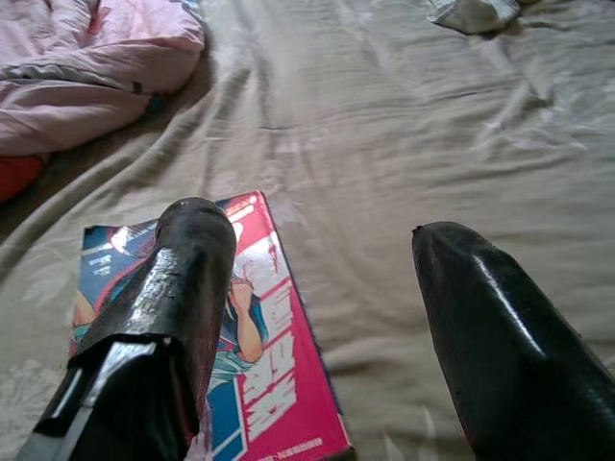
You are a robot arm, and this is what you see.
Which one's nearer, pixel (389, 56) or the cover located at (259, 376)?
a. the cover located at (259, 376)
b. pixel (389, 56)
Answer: a. the cover located at (259, 376)
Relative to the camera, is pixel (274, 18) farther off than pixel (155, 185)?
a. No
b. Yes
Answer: b. Yes
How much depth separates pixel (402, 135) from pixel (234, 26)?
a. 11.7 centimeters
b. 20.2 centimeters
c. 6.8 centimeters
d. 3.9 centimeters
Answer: b. 20.2 centimeters
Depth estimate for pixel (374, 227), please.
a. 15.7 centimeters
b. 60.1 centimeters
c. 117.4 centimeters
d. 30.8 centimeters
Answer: d. 30.8 centimeters
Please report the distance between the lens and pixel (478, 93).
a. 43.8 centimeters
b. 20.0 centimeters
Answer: a. 43.8 centimeters
